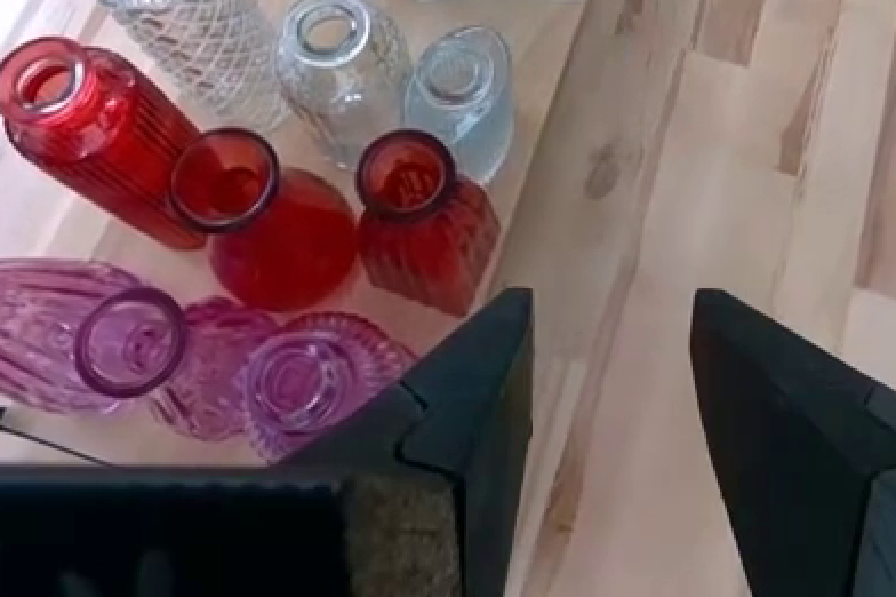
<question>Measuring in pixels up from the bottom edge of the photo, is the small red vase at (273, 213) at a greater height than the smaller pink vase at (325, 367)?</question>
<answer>yes</answer>
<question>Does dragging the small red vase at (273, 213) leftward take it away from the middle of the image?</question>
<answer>yes</answer>
